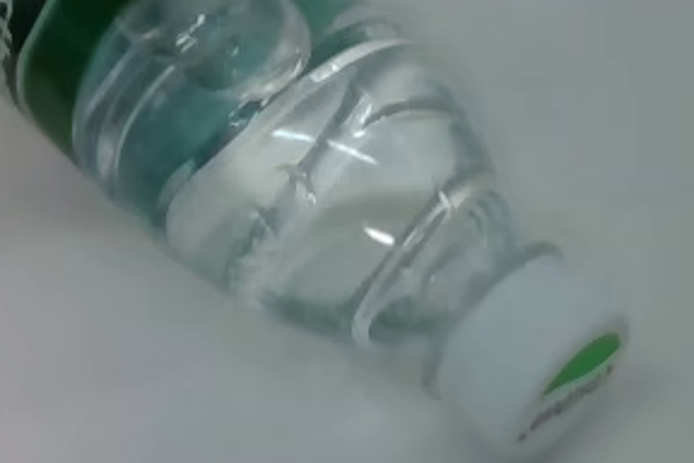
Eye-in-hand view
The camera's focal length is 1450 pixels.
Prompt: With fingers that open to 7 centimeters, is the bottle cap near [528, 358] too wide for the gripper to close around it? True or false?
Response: false

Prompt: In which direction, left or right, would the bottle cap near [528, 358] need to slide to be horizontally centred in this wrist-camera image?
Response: left

